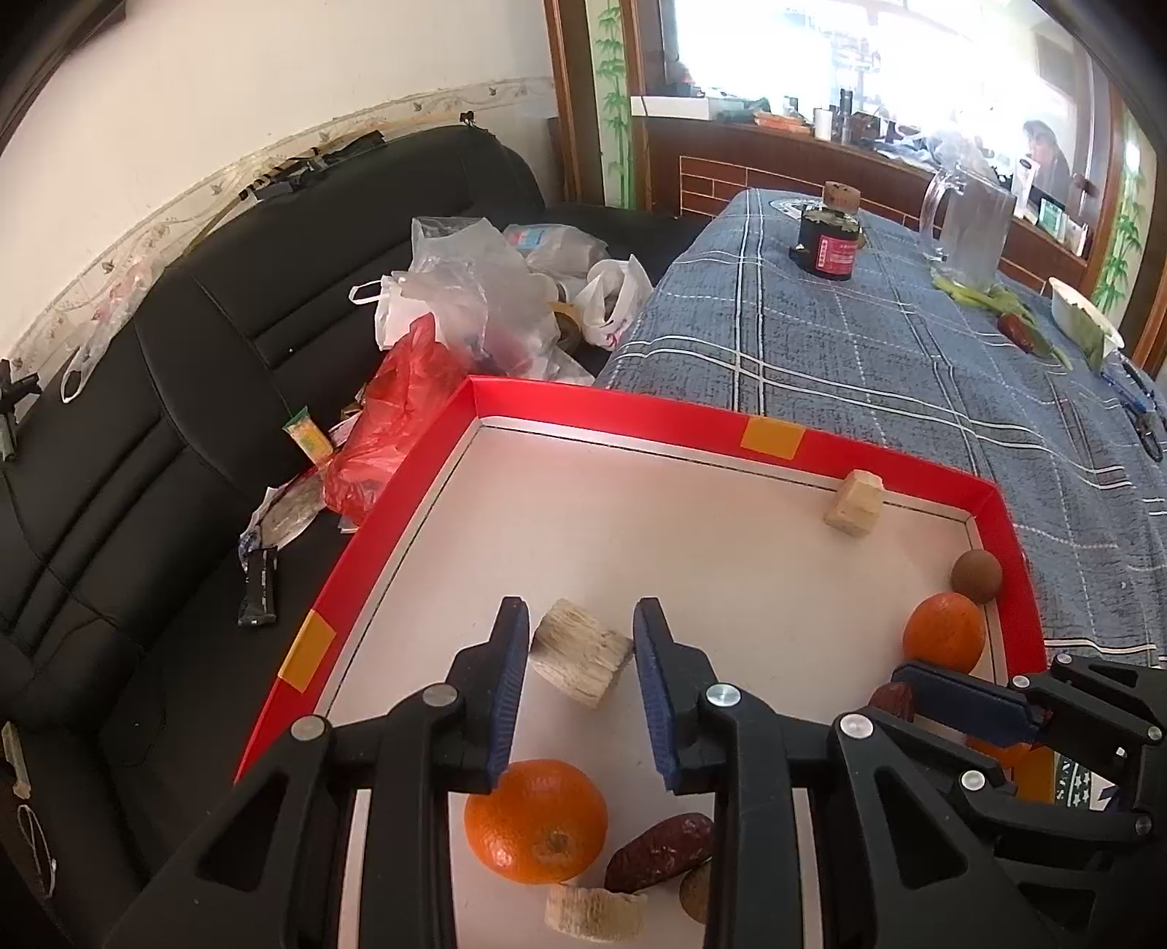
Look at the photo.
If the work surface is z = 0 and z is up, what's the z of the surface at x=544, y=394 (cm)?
about 3.0 centimetres

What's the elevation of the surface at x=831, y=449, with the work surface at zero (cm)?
about 2.9 centimetres

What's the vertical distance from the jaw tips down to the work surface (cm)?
about 3.1 centimetres

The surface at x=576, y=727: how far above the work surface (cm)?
about 1.7 centimetres

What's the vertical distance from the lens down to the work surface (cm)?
about 15.7 centimetres

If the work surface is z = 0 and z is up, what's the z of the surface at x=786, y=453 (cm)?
about 2.2 centimetres

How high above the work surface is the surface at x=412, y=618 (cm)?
about 1.7 centimetres

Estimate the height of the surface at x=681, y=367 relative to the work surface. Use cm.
about 0.0 centimetres

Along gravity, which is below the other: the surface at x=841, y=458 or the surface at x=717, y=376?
the surface at x=717, y=376

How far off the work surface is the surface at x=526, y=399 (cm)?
about 2.7 centimetres

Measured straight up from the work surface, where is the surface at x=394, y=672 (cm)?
about 1.8 centimetres

